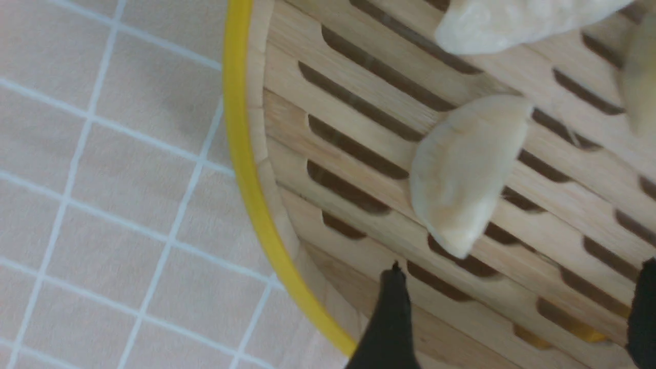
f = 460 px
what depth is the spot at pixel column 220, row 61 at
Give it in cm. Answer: 17.2 cm
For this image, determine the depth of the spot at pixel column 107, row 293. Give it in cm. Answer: 19.8 cm
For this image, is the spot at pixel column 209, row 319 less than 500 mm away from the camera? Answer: Yes
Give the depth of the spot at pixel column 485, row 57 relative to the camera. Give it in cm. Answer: 14.7 cm
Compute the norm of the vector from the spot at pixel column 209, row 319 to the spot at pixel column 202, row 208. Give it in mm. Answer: 49 mm
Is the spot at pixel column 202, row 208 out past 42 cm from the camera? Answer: No
